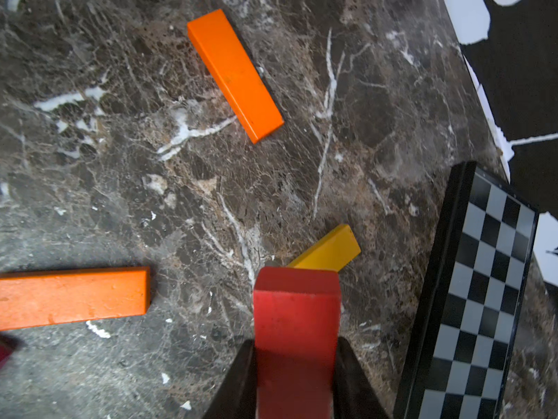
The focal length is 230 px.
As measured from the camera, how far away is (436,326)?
0.777ft

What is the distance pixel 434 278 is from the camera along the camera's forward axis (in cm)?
25.5

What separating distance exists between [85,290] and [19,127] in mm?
103

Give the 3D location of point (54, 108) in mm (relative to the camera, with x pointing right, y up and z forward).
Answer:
(-146, 61, 162)

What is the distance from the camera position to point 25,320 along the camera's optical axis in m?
0.146

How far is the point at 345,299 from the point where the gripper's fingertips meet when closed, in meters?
0.155

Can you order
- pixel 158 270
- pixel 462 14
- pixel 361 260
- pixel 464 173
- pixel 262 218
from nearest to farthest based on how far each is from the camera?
pixel 158 270 → pixel 262 218 → pixel 361 260 → pixel 464 173 → pixel 462 14

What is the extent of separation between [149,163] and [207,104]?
0.202 feet

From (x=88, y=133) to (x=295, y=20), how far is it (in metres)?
0.189

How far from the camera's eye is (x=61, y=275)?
0.152m

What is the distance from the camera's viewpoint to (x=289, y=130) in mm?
214

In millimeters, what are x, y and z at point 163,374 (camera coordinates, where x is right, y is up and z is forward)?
(-88, -117, 181)

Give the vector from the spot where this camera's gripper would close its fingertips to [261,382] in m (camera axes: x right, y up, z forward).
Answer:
(-0.012, -0.006, -0.009)

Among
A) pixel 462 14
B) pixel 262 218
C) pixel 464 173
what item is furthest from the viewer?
pixel 462 14

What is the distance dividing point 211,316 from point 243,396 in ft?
0.432

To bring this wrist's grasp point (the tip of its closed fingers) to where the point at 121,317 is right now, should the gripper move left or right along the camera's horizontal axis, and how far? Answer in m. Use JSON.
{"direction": "left", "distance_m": 0.111}

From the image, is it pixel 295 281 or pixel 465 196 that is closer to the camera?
pixel 295 281

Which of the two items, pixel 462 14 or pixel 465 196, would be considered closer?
pixel 465 196

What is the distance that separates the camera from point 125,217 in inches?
6.86

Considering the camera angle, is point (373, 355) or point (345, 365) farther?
point (373, 355)

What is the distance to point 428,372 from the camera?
23.0 centimetres

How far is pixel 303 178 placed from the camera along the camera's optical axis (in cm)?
21.8

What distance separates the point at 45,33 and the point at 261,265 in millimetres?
206

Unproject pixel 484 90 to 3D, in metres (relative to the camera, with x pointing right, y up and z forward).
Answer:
(0.293, 0.157, 0.321)

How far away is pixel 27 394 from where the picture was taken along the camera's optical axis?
0.157 meters

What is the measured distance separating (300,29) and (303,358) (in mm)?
244

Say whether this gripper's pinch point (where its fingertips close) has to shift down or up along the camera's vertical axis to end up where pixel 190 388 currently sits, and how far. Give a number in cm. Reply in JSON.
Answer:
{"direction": "down", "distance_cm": 7.9}
